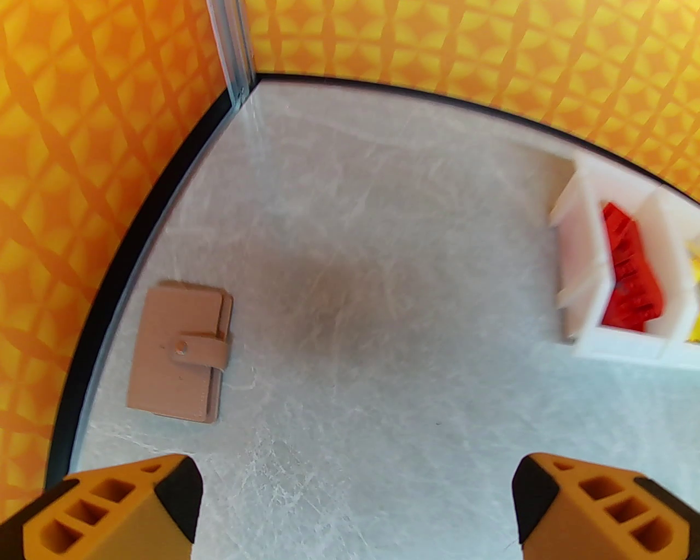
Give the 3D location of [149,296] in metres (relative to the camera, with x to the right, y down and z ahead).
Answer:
(-0.169, 0.002, 0.278)

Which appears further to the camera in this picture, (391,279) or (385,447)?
(391,279)

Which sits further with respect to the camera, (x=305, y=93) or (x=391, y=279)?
(x=305, y=93)

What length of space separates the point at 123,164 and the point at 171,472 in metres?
0.346

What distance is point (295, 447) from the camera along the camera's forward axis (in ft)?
0.813

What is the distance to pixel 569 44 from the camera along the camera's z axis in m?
0.287

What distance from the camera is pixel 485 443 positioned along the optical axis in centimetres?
24.5

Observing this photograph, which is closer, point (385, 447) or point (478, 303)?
point (385, 447)

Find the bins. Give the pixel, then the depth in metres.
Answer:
[618,345], 0.232 metres

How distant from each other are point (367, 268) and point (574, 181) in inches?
8.27

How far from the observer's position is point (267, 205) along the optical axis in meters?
0.336

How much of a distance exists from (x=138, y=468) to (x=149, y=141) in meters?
0.376

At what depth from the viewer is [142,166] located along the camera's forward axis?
33.6 centimetres

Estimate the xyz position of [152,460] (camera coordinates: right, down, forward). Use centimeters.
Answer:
(-5.2, 4.4, 7.9)

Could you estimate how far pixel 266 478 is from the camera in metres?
0.238

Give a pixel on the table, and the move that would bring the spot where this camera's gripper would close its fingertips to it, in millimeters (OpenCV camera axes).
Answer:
(383, 410), offset (31, 40, 167)

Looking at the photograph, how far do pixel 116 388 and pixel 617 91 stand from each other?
65.2cm

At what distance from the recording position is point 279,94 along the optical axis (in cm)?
41.6

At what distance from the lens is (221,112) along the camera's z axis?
0.445 m
